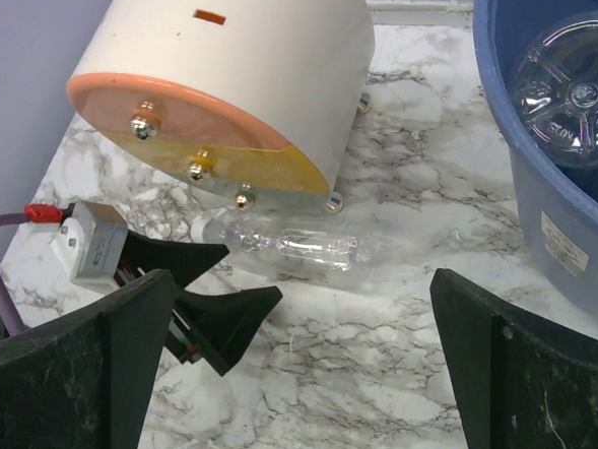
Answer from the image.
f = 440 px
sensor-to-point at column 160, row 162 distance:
44.6 cm
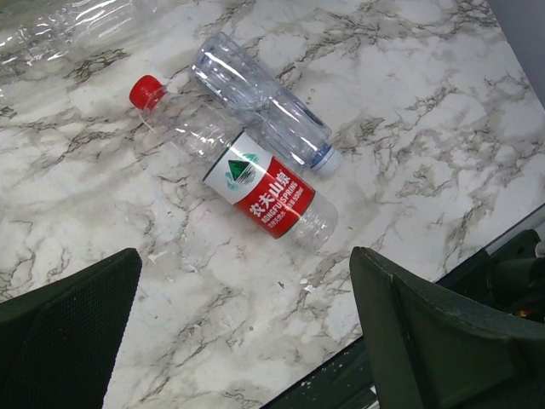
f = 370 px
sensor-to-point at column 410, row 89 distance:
50.0 cm
